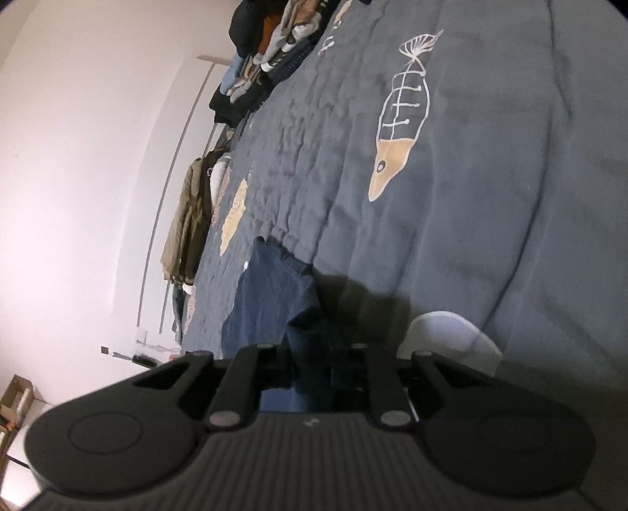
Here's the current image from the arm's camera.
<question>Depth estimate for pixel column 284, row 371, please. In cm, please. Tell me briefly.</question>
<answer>From the viewpoint of this photo, pixel column 284, row 371 is 10 centimeters away.</answer>
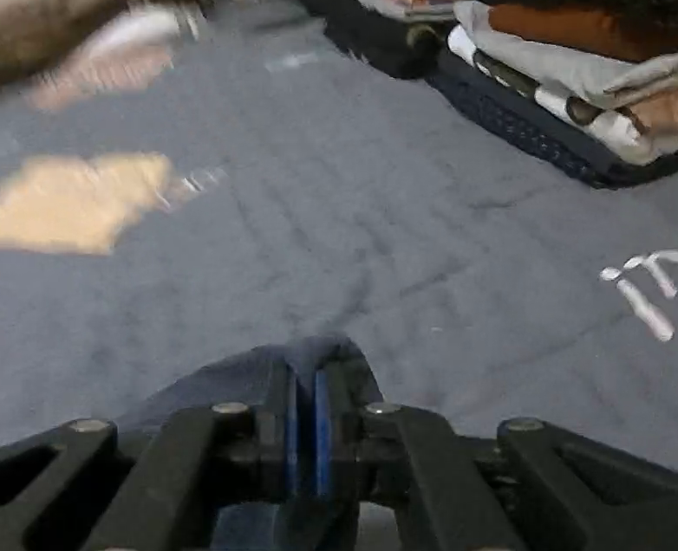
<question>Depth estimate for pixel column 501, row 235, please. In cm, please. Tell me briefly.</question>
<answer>From the viewpoint of this photo, pixel column 501, row 235 is 41 centimeters away.</answer>
